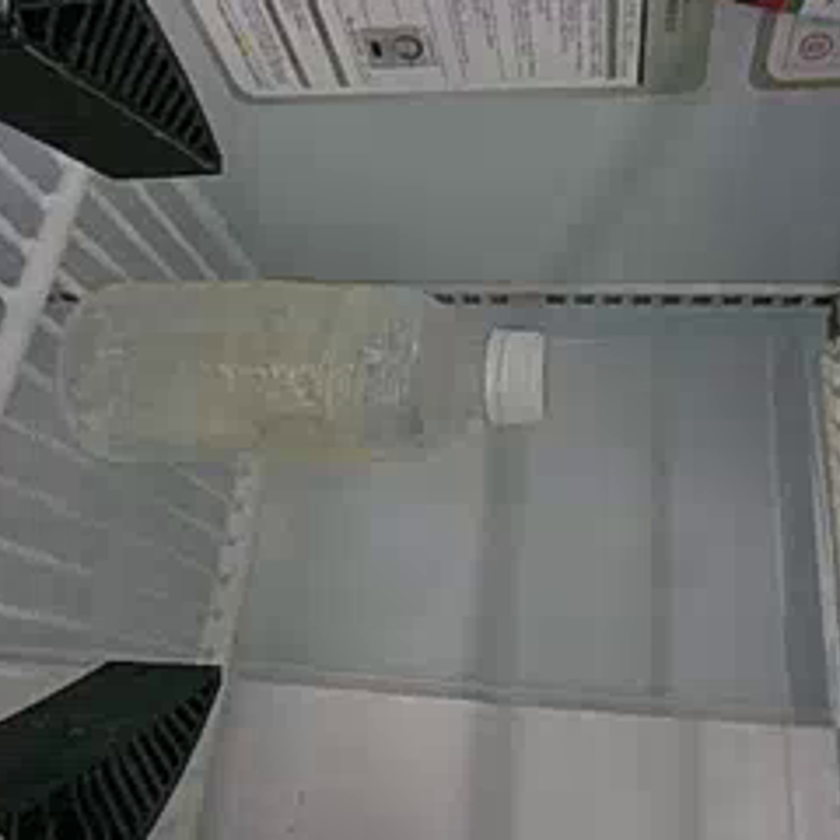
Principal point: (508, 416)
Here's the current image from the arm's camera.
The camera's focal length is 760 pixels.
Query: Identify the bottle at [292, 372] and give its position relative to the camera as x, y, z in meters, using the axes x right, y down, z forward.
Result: [-0.065, -0.013, 0.230]
